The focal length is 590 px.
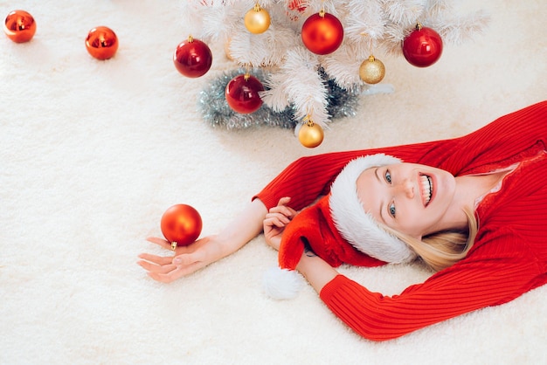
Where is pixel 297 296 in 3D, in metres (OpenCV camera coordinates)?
(0.05, 0.25, 1.31)

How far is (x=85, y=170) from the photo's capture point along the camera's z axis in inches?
61.6

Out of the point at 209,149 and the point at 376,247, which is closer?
the point at 376,247

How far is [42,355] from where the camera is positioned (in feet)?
3.96

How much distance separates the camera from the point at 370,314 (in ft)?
3.92

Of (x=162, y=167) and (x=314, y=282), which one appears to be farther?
(x=162, y=167)

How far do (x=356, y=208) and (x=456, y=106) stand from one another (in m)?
0.71

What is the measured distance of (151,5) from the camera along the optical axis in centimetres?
206

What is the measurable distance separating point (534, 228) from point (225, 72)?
96cm

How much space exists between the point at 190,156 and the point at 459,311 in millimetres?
804

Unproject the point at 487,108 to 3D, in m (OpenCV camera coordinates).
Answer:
(0.64, -0.22, 1.78)

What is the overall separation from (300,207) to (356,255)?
0.21 metres

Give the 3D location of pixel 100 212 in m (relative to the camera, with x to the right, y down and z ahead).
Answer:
(-0.43, 0.07, 1.48)

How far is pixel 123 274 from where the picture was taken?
135 cm

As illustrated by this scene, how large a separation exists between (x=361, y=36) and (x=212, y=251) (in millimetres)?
626

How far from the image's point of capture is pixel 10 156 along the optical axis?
5.18 ft

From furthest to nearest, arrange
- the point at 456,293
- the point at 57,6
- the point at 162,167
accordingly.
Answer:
the point at 57,6 > the point at 162,167 > the point at 456,293

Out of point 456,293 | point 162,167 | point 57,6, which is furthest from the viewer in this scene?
point 57,6

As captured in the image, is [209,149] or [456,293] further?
[209,149]

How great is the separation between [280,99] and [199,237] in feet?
1.33

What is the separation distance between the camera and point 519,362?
3.93 feet

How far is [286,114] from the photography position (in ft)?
5.56

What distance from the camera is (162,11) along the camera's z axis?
204 cm
